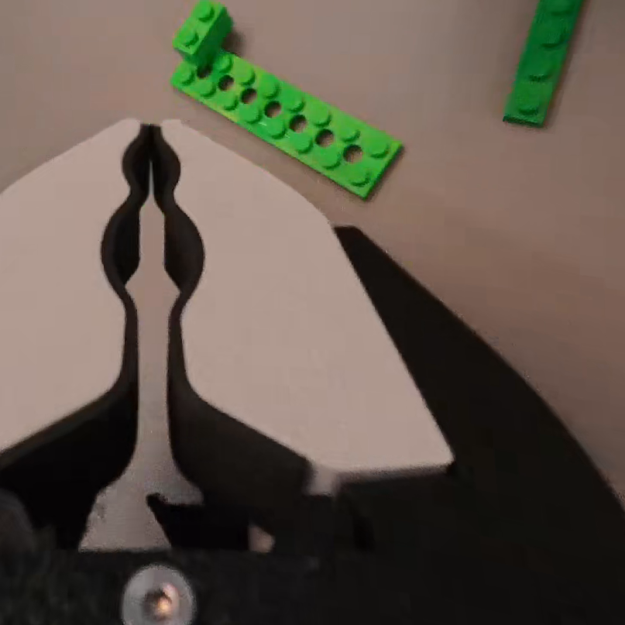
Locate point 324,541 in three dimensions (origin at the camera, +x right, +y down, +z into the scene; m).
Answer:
(0.000, 0.020, 0.065)

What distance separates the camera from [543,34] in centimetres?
14.7

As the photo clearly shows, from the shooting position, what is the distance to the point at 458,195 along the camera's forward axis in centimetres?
15.3

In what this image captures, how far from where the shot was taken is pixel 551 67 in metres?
0.15

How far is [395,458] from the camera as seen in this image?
7.3cm

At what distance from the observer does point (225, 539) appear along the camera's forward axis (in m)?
0.16

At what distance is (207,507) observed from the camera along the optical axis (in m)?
0.16

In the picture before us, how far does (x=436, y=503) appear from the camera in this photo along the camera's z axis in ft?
0.23

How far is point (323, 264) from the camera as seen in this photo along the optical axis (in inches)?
3.64

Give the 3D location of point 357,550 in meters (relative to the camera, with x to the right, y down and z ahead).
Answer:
(0.003, 0.021, 0.068)

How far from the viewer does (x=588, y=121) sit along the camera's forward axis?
0.15 m
